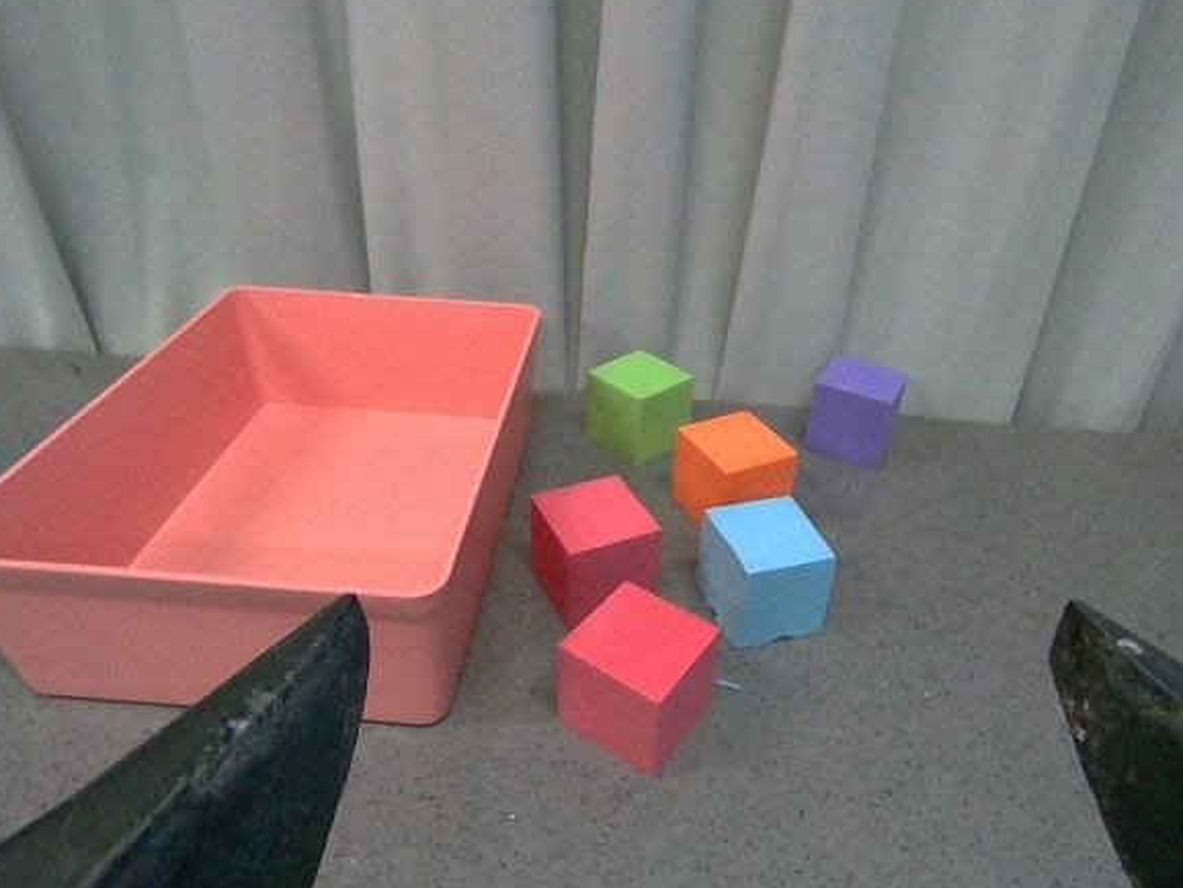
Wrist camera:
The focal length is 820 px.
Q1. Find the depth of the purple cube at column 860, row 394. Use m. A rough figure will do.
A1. 0.63 m

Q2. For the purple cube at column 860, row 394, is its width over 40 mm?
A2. yes

